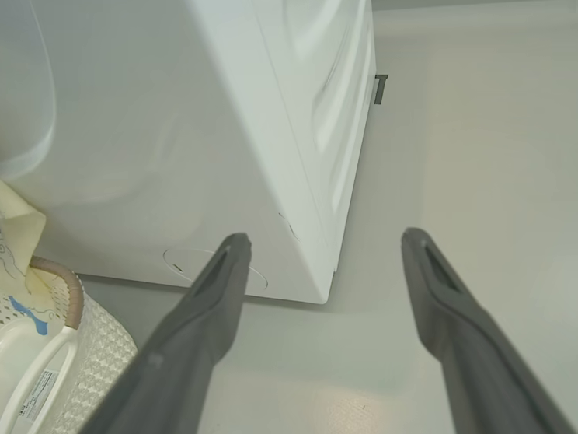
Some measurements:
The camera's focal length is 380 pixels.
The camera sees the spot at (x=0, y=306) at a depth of 20.8 inches.
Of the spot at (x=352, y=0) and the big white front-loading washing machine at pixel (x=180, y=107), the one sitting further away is the spot at (x=352, y=0).
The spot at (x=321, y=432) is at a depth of 14.6 inches.
